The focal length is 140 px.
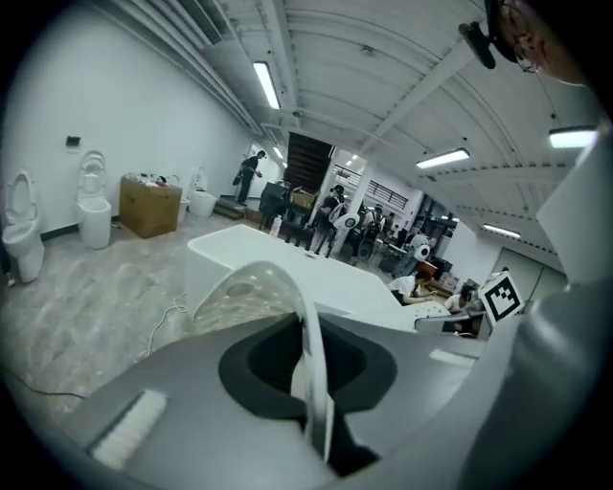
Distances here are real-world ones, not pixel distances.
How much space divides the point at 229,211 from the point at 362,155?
3.808 metres

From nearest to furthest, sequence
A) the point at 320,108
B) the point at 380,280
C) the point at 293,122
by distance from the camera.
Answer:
1. the point at 380,280
2. the point at 320,108
3. the point at 293,122

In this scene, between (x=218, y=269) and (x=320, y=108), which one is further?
(x=320, y=108)

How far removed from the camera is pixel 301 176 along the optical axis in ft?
16.430

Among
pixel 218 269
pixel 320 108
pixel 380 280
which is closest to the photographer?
pixel 218 269

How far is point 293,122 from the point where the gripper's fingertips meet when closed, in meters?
4.339

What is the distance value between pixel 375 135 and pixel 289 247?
2871 millimetres

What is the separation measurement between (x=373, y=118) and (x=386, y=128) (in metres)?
0.342

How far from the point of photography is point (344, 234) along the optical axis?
12.486ft

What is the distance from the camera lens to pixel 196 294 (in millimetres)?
760

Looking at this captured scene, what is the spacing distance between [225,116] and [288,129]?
5.390 feet

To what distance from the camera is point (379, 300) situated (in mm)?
925

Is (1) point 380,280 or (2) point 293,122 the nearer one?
(1) point 380,280

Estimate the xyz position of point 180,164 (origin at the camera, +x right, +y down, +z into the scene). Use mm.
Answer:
(-2360, -1512, 2083)

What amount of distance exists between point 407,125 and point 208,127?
390.3 centimetres

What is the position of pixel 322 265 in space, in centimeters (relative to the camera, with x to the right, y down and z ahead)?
(16.1, 19.5, 118.5)

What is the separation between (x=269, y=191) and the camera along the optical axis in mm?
3772

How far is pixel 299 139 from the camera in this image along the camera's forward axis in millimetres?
3734

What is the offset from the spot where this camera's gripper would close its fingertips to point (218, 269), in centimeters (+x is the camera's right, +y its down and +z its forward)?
(-45.3, 9.1, 58.6)

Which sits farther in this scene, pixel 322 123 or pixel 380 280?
pixel 322 123

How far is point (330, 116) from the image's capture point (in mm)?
2495

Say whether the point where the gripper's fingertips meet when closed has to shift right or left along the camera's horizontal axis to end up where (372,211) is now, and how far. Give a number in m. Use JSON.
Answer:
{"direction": "right", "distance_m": 1.588}

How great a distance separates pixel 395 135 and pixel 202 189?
430.8cm

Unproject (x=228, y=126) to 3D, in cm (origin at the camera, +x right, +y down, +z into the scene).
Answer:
(-186.9, -290.7, 281.1)

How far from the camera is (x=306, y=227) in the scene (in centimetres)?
386.8

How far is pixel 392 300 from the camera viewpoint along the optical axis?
3.209 feet

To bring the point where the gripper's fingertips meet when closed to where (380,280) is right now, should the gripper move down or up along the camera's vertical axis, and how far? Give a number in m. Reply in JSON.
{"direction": "down", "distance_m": 0.332}
